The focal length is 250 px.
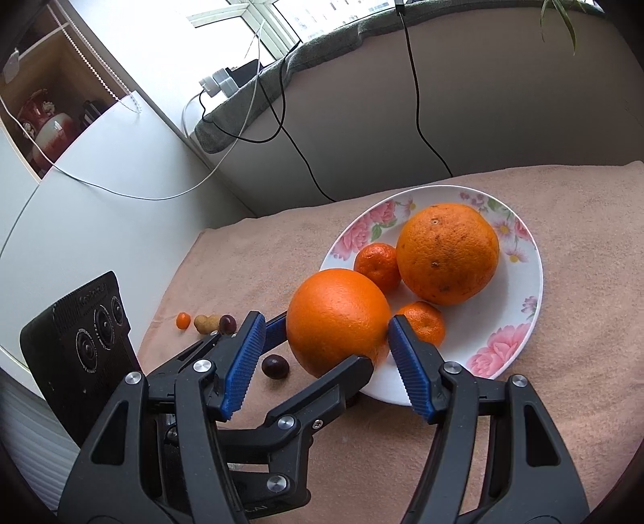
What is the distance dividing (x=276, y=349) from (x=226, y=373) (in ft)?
0.565

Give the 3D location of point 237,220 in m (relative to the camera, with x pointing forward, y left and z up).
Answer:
(0.631, 0.230, 0.092)

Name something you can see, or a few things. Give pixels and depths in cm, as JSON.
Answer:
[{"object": "dark berry", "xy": [275, 366], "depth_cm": 20.3}]

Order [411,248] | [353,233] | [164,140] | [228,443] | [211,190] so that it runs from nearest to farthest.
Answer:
1. [228,443]
2. [411,248]
3. [353,233]
4. [164,140]
5. [211,190]

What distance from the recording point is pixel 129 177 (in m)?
0.384

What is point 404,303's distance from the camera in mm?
188

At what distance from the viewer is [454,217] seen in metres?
0.138

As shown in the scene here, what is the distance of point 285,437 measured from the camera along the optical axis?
71mm

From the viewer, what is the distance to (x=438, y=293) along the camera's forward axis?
140mm

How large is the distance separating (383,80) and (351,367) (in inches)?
13.86

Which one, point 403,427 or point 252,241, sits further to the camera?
point 252,241

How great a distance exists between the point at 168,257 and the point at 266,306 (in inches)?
13.23

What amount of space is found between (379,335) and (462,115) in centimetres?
33.9

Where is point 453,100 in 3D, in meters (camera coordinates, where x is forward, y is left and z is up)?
(0.266, -0.185, 0.217)

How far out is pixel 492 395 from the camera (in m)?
0.060

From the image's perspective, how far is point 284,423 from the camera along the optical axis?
0.077 meters

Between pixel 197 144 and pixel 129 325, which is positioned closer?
pixel 129 325

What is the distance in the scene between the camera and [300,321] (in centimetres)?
12.8
